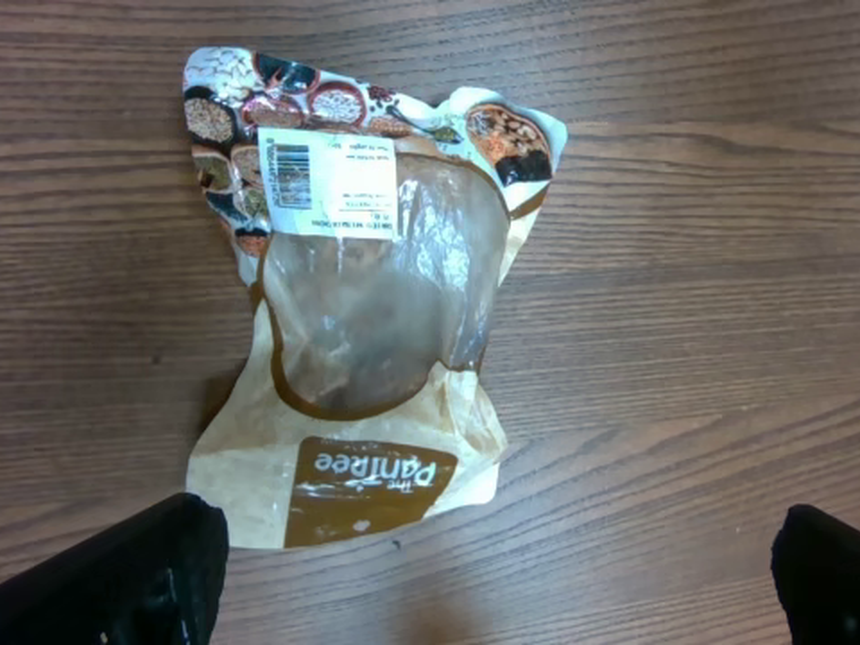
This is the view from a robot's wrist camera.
The snack bag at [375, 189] is located 15.6 cm from the end effector's fingertips.
